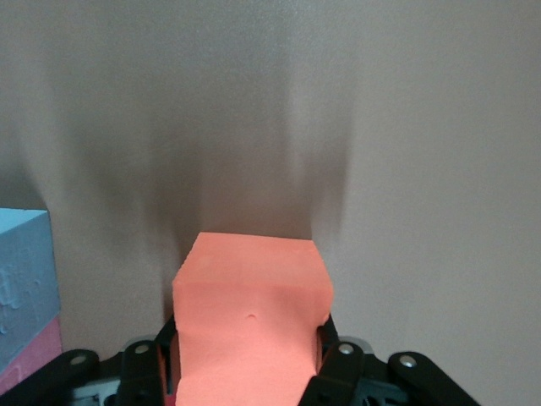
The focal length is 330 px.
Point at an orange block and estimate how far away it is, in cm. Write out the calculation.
Location: (252, 296)
Opposite edges: (175, 319), (326, 319)
Span in pixels = 326 - 175 = 151 px
Actual span ≈ 5.9 cm
Distance from the camera = focal length × actual span / span in pixels = 330 × 5.9 / 151 = 12.9 cm
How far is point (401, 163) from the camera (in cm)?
17.2
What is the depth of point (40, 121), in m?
0.154
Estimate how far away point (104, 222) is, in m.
0.169
